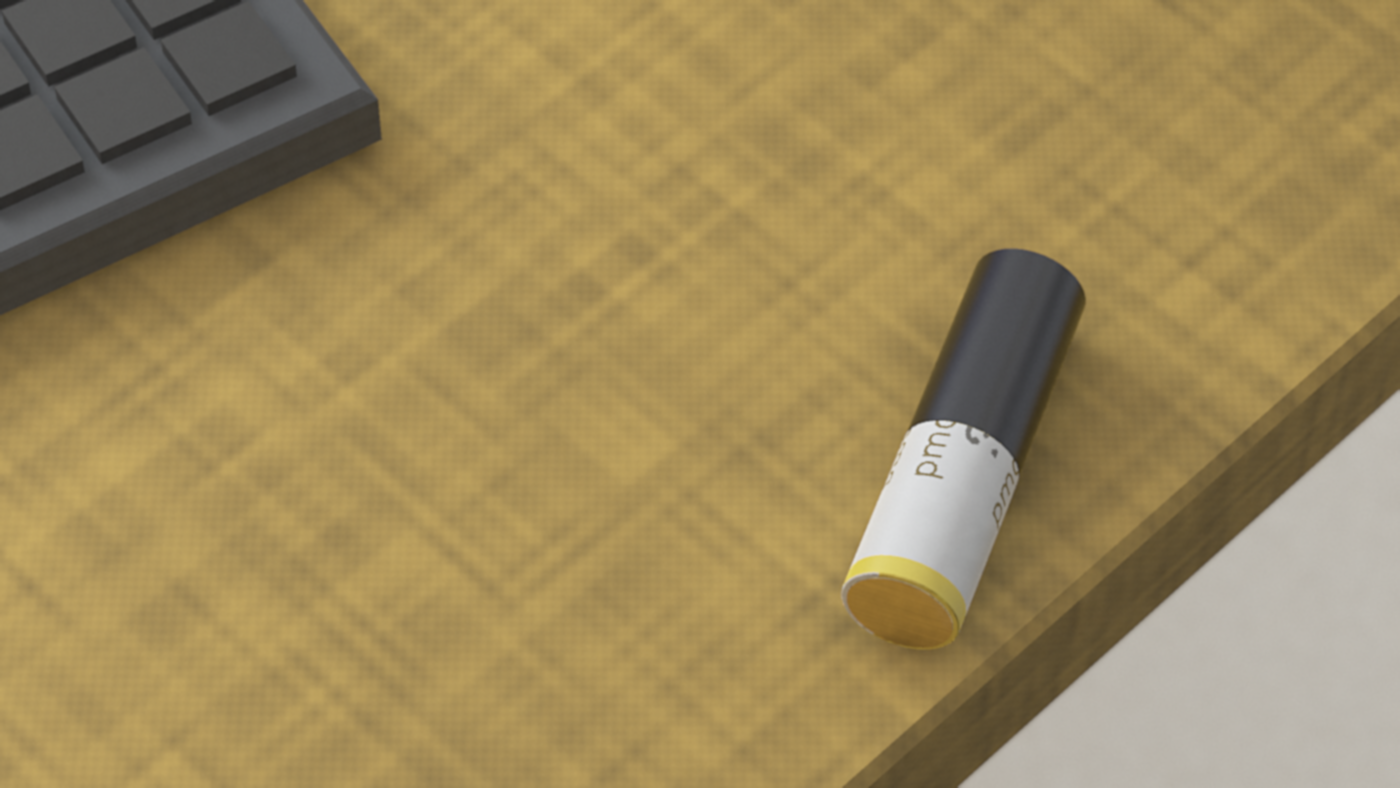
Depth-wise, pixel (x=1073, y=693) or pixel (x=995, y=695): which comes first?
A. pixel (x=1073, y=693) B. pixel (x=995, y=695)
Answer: B
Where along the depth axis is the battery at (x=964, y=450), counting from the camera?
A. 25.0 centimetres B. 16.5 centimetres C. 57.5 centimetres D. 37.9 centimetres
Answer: C
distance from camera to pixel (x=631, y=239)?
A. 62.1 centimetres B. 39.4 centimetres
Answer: A
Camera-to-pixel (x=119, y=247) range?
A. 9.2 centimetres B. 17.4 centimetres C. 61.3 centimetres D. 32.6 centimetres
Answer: C
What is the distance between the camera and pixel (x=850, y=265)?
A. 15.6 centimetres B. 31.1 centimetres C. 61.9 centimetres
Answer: C
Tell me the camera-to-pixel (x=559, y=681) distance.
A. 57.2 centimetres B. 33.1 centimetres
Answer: A
